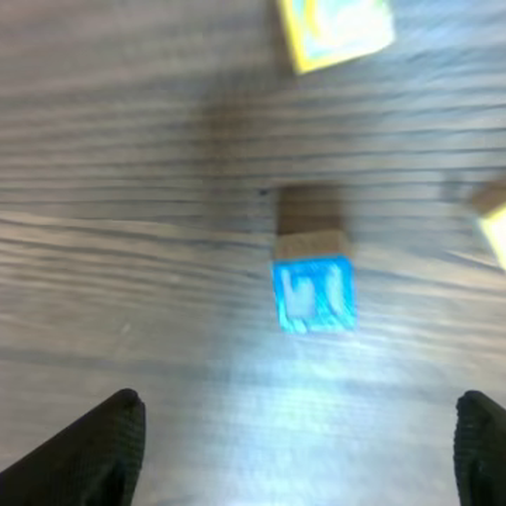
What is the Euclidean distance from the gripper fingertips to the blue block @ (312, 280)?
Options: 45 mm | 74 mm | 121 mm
74 mm
